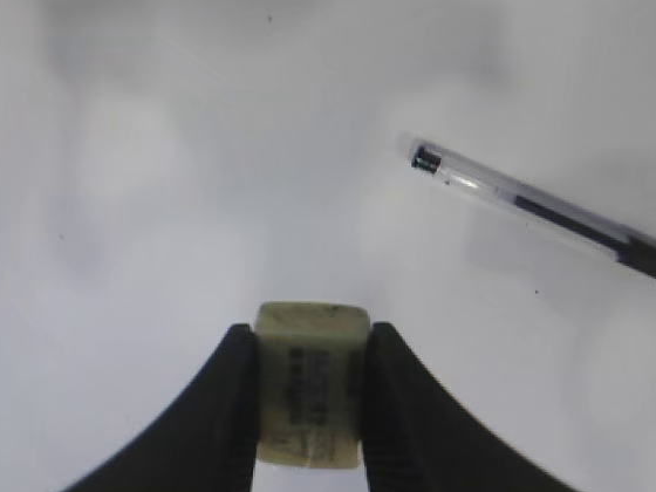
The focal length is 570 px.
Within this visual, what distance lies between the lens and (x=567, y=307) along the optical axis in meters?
0.22

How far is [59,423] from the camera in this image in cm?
23.0

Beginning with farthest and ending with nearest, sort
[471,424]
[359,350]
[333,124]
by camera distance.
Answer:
[333,124], [359,350], [471,424]

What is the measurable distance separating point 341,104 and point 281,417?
4.93 inches

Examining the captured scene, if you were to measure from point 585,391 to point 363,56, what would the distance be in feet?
0.49

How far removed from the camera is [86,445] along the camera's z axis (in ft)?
0.76

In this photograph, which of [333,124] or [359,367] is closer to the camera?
[359,367]

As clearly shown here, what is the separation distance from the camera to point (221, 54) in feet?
0.66

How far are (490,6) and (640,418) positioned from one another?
16.4 centimetres

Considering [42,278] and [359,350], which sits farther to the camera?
[42,278]

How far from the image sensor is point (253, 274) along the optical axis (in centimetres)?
21.7

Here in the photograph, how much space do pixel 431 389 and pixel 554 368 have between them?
0.15 metres

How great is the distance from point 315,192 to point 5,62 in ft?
0.40

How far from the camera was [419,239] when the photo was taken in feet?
0.70

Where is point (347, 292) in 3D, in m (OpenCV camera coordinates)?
(0.007, 0.017, 0.218)

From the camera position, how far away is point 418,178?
21.0 cm

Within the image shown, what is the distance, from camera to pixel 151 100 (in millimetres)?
204

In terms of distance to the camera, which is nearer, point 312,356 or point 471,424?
point 471,424

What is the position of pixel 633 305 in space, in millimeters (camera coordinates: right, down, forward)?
(113, 22, 219)

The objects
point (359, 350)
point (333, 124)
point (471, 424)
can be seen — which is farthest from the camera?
point (333, 124)

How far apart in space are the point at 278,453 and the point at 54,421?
0.15 metres

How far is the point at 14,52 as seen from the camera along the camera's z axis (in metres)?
0.20

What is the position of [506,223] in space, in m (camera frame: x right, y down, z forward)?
(0.065, -0.008, 0.213)
